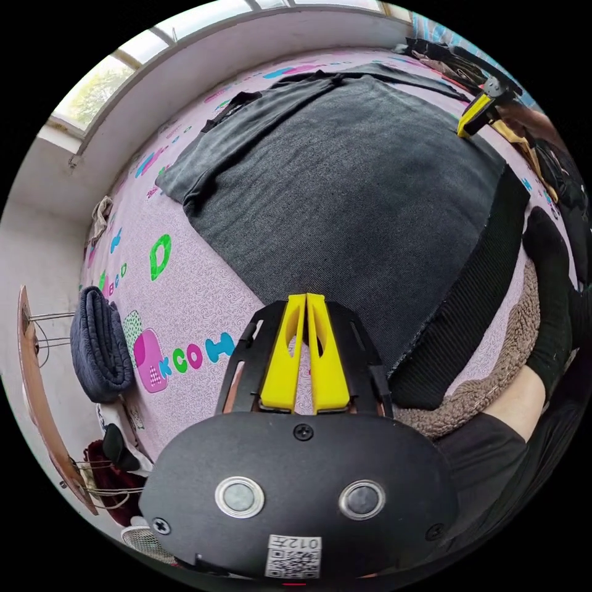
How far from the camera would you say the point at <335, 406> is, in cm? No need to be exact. ~6 centimetres
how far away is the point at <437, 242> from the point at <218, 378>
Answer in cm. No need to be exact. ~39 centimetres
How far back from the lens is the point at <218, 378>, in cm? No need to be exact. ~25 centimetres
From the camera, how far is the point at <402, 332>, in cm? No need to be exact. ~19 centimetres
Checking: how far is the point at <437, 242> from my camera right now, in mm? ~182 millimetres
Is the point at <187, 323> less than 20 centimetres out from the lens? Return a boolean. False
